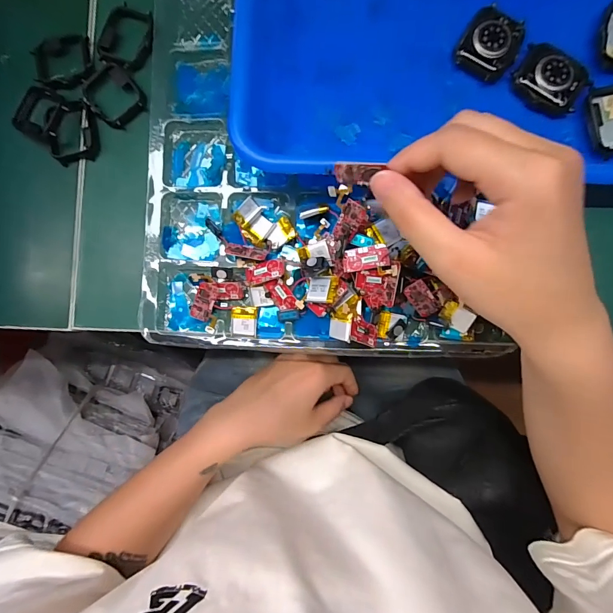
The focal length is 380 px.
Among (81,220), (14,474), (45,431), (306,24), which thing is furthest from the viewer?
(45,431)

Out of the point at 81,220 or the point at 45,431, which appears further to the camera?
the point at 45,431

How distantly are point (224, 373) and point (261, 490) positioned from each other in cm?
17.8

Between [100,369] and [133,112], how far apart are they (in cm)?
70.2

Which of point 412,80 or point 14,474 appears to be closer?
point 412,80

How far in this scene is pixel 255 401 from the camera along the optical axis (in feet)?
1.001

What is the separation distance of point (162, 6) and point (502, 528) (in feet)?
1.631

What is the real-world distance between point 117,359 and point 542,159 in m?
0.921

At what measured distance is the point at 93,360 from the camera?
2.740ft

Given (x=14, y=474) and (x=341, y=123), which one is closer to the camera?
(x=341, y=123)

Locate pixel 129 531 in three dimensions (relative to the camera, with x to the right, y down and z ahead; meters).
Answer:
(-0.140, 0.178, 0.293)

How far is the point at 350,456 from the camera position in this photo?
0.315 meters

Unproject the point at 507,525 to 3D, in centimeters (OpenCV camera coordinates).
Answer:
(17.1, 18.6, 32.0)

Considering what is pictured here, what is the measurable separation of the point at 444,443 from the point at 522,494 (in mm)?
76

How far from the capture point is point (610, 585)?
221mm

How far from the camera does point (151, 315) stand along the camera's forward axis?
0.265 meters

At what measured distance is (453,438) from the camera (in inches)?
13.13

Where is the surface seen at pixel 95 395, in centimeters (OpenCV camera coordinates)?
(-42.4, 17.9, 74.8)

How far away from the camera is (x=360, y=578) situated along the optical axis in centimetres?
20.7

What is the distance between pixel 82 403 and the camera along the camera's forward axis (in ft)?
2.361

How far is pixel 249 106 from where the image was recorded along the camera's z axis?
0.231m

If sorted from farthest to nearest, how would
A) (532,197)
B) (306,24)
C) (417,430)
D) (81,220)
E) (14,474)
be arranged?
(14,474), (417,430), (81,220), (306,24), (532,197)

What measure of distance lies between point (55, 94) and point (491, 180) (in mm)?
311
